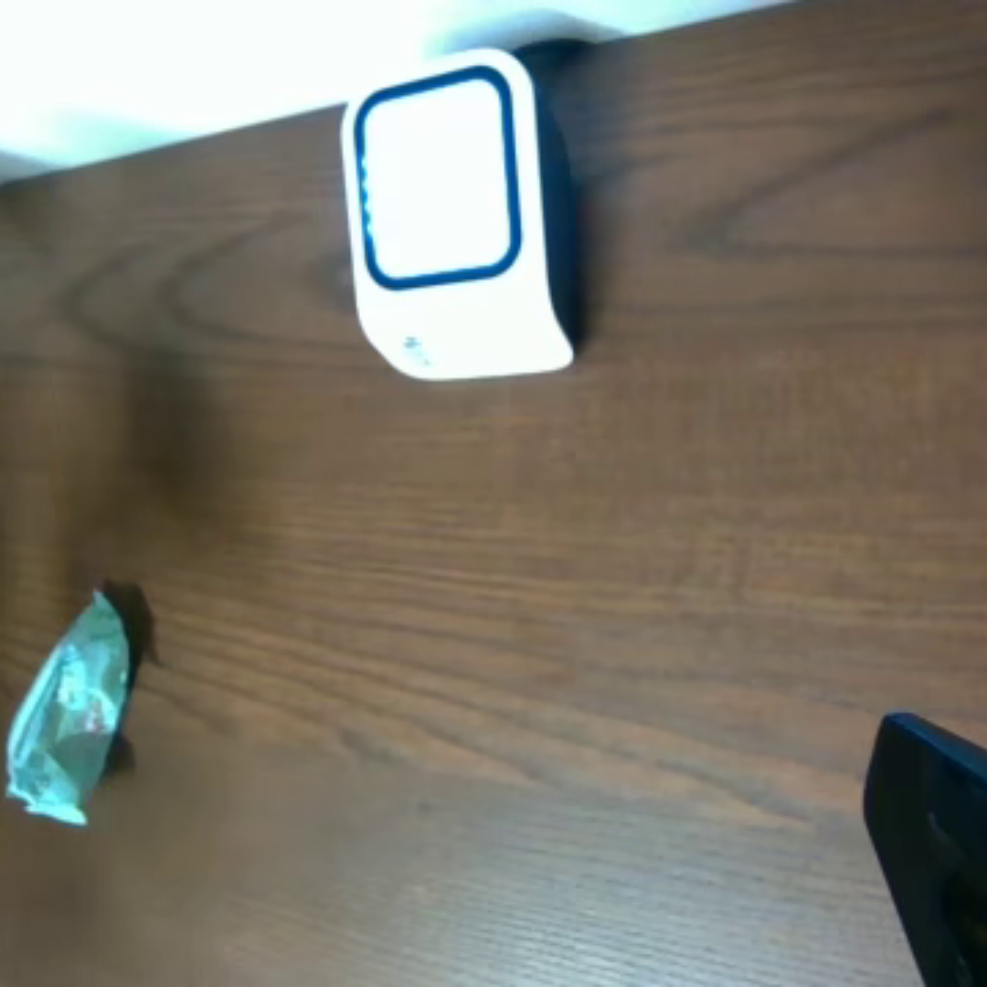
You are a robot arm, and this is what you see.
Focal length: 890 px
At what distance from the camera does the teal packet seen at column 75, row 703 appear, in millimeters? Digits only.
471
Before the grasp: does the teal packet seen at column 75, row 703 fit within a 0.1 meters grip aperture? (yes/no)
yes
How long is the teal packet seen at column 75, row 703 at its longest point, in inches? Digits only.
4.5
